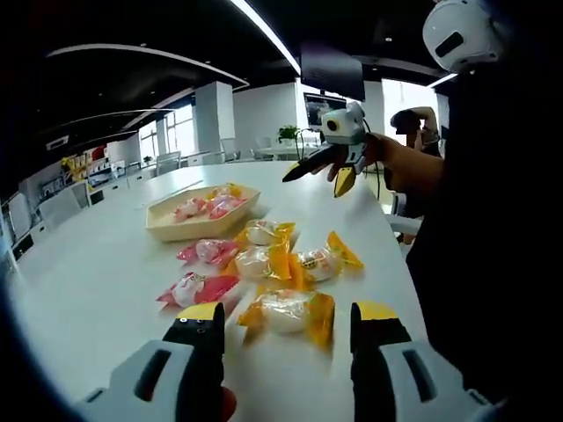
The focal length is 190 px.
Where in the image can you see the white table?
(97, 264)

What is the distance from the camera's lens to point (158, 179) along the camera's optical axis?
32.99 inches

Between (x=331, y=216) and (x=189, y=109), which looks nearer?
(x=331, y=216)

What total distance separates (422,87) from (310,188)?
535.4 cm

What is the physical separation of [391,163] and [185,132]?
5.78 metres

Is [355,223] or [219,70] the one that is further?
[219,70]

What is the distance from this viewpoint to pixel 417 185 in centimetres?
32.6

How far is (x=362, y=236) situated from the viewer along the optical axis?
0.22 meters

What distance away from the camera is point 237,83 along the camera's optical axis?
382.7 cm

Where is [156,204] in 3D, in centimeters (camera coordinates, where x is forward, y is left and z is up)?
(29.1, 25.1, 1.8)

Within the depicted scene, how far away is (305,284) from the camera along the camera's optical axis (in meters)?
0.14

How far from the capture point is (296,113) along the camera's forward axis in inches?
162.67

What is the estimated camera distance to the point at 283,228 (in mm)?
229

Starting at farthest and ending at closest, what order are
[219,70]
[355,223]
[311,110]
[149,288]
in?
[219,70], [311,110], [355,223], [149,288]

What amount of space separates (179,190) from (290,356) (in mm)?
591

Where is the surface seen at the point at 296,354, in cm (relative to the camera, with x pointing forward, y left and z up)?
(9.3, -0.6, -9.0)

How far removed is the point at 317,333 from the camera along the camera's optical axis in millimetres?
92
